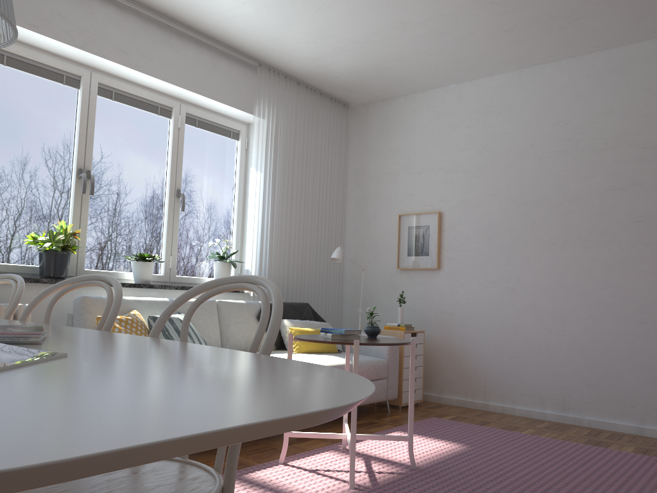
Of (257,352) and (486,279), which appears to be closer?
(257,352)

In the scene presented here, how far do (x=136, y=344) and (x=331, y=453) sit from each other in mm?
2365

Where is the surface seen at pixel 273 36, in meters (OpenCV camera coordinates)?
(-0.43, -1.72, 4.45)

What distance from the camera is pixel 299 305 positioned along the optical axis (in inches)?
191

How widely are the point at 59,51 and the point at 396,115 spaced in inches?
121

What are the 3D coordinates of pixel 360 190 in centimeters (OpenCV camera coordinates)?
(33, -67, 584)

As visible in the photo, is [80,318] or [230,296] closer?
[80,318]

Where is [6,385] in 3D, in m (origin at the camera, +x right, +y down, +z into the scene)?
(-0.32, 0.13, 0.56)

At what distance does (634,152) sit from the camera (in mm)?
4255

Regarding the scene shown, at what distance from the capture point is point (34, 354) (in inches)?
30.8

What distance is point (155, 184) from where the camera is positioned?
4.46 meters

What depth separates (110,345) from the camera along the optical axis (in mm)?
1016

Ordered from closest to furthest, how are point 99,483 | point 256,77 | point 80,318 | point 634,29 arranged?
point 99,483, point 80,318, point 634,29, point 256,77

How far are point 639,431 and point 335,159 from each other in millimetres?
3502

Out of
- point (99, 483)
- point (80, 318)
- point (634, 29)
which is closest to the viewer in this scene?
point (99, 483)

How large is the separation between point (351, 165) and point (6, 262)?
341 cm

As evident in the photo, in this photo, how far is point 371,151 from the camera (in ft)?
19.0

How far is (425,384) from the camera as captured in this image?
5186 mm

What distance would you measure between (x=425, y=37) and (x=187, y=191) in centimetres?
224

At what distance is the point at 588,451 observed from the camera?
3.48 meters

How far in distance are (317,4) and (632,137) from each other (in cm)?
253

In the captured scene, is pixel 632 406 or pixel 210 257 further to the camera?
pixel 210 257

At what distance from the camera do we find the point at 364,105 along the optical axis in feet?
19.4
